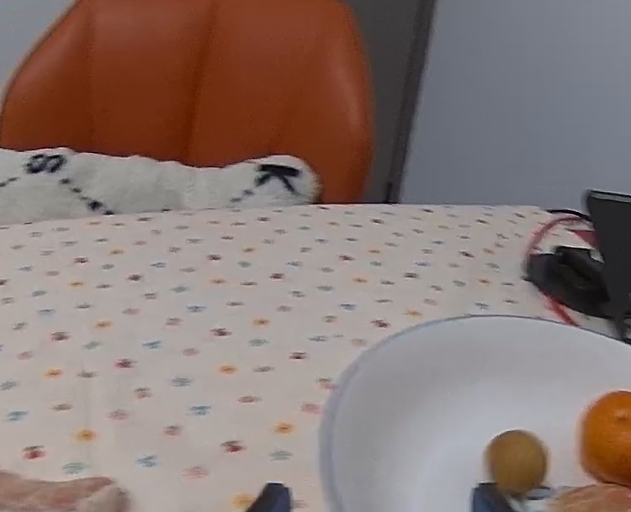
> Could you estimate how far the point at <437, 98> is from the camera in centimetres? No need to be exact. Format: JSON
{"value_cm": 170}
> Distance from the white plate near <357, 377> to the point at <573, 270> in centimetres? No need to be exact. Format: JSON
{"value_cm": 26}
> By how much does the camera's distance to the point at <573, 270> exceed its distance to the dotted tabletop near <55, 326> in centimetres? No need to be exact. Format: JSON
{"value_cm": 11}
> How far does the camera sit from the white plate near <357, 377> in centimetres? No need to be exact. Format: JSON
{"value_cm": 25}
